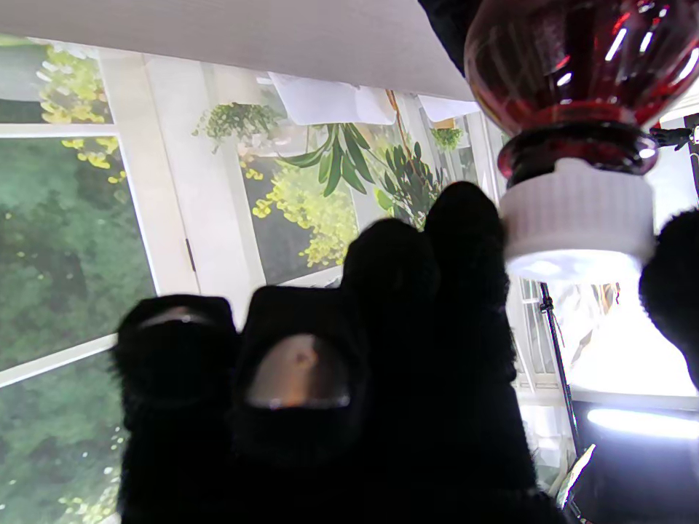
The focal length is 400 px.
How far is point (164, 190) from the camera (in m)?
0.440
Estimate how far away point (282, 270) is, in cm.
55.7
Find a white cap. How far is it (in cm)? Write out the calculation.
Location: (578, 212)
Edges: (577, 159), (577, 281)
Size in pixels = 281 - 159 = 122 px
Real size ≈ 3.4 cm
Depth = focal length * real size / size in pixels = 400 * 3.4 / 122 = 11.1 cm
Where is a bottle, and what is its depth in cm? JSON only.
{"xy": [582, 64], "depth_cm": 11.1}
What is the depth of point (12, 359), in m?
0.337
